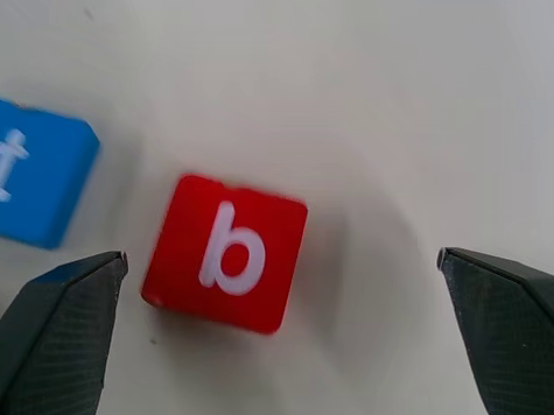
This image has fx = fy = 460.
Guess how far the surface at (x=237, y=195) is from the lens. In m, please.
Answer: 0.110
Is the surface at (x=40, y=316) further away from the camera than the surface at (x=166, y=220)? Yes or no?
Answer: No
i need the depth for the surface at (x=163, y=324)
In m, please.
Answer: 0.111
